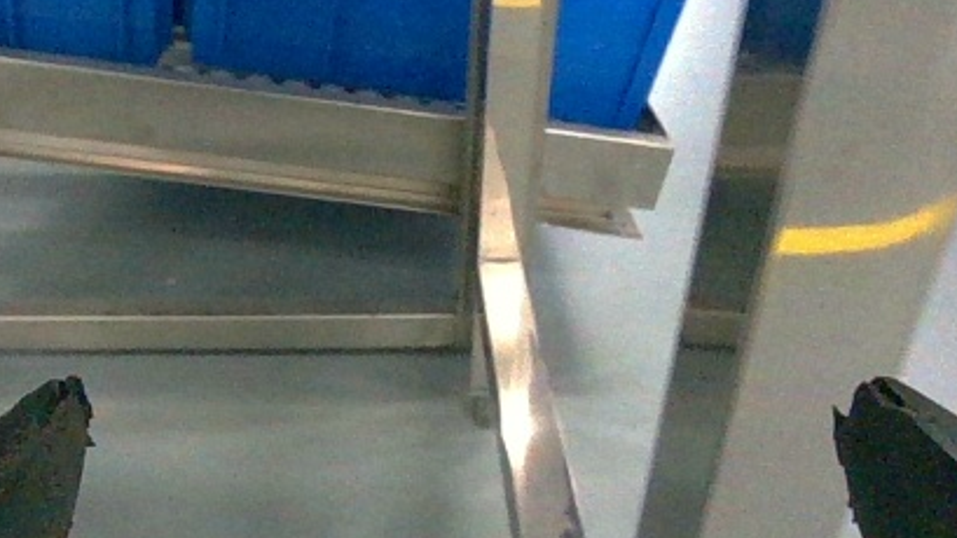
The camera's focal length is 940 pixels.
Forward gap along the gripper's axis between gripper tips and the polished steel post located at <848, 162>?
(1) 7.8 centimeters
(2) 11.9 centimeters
(1)
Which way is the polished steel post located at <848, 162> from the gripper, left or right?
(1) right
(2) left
(1)
